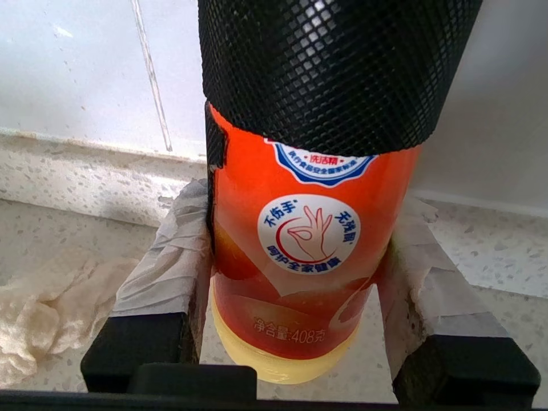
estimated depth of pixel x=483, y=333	0.085 meters
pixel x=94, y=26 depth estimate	0.148 meters
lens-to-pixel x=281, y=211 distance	0.089 meters
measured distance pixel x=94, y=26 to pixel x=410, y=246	0.147 meters
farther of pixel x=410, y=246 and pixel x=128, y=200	Pixel x=128, y=200
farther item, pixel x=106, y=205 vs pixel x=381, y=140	Pixel x=106, y=205
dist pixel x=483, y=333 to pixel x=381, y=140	0.050 meters
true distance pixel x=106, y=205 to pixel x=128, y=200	0.016 meters
